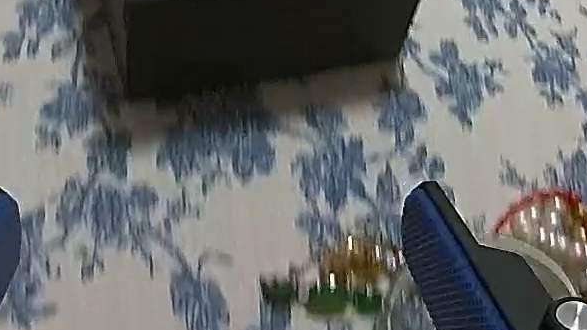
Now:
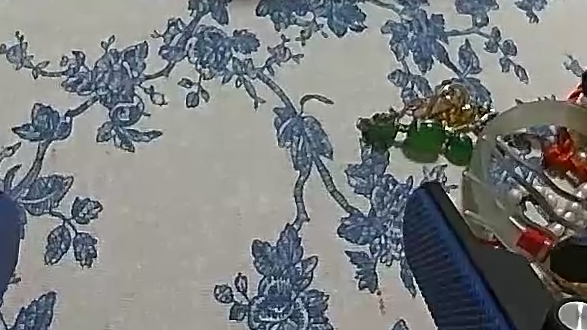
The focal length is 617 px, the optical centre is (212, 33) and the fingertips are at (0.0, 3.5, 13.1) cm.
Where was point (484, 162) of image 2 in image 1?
[390, 319]
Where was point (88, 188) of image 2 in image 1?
out of view
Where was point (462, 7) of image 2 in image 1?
[385, 124]
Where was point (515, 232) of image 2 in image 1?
out of view
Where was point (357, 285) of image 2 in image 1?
out of view
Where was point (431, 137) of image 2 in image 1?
[335, 296]
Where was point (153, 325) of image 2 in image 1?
out of view
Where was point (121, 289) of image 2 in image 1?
out of view
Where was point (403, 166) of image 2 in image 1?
[305, 326]
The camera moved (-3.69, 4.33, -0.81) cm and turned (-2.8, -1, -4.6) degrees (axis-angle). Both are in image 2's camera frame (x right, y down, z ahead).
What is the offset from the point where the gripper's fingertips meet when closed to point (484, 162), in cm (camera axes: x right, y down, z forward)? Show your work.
Same point in image 1: (390, 319)
Lens distortion: too large to triangulate
Depth ≈ 19.2 cm
Right of the camera ≈ 9.2 cm
Down from the camera ≈ 4.4 cm
From the fingertips = (right, down, depth) - fingertips = (9.2, 4.4, 19.2) - (0.0, 3.5, 13.1) = (9.2, 0.9, 6.1) cm
Between the fingers? no
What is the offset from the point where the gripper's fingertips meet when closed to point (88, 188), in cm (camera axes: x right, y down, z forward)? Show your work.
Same point in image 1: out of view, so can't triangulate
Depth ≈ 17.2 cm
Right of the camera ≈ -3.6 cm
Down from the camera ≈ 4.5 cm
From the fingertips = (right, down, depth) - fingertips = (-3.6, 4.5, 17.2) - (0.0, 3.5, 13.1) = (-3.6, 1.0, 4.1) cm
Between the fingers? no
